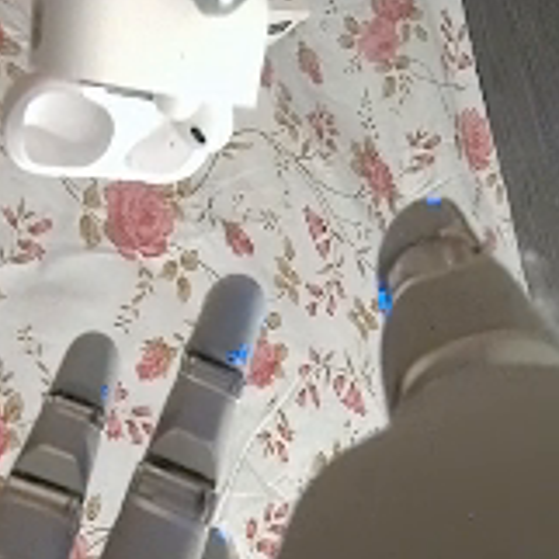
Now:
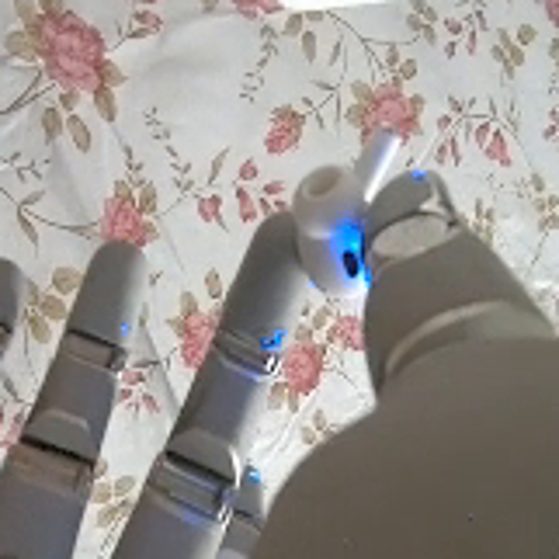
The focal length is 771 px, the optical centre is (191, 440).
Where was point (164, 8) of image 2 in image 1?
[48, 241]
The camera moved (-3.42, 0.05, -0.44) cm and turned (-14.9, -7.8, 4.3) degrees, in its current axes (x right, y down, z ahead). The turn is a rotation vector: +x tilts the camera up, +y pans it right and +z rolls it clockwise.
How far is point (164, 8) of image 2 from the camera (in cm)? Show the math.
In image 1: (48, 241)
Lens distortion: small, but non-square pixels can throw off triangulation
Depth ~ 63.5 cm
